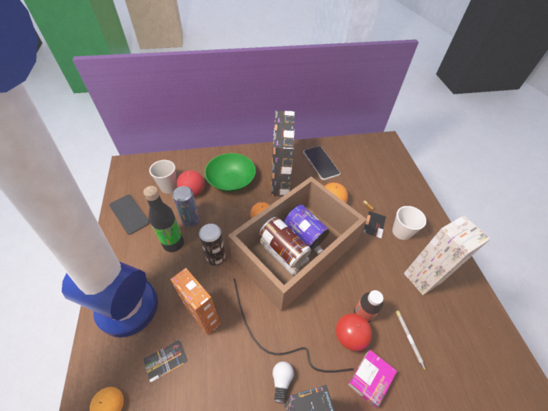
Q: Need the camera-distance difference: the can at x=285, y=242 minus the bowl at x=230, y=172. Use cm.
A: Approx. -31.7 cm
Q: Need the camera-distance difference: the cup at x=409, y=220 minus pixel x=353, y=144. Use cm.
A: Approx. -24.0 cm
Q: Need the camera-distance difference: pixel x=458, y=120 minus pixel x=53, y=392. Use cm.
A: Approx. 111.7 cm
